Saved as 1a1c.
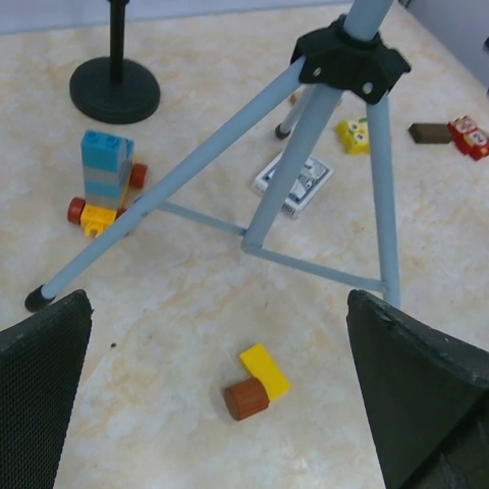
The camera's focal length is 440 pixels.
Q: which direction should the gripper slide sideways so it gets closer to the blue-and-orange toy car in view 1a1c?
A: left
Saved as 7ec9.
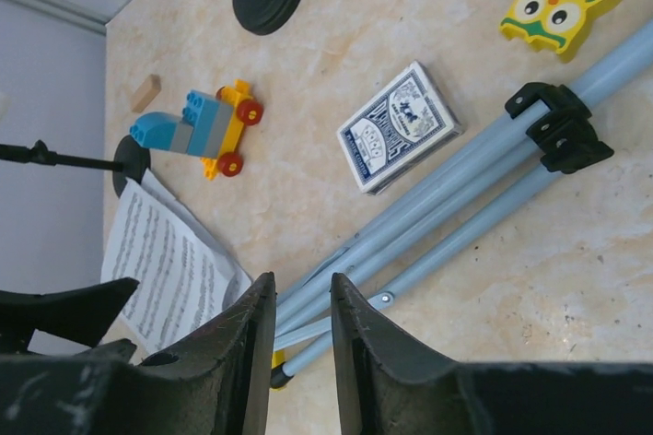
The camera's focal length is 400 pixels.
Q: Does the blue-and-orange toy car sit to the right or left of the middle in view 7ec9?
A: left
